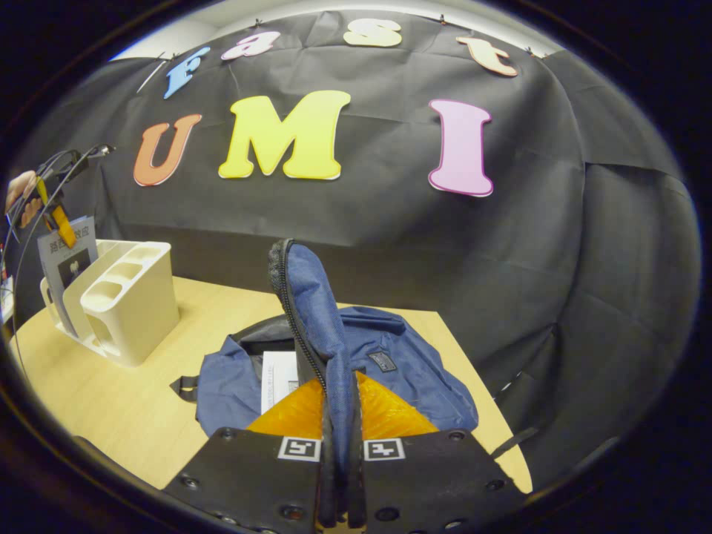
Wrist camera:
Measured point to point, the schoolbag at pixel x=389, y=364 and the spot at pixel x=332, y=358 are 26.4 cm apart.
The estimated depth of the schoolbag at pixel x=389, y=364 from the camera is 35.2 cm.
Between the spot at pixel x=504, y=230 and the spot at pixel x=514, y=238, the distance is 3.8 cm.
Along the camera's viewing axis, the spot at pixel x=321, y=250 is 60.3 cm out.
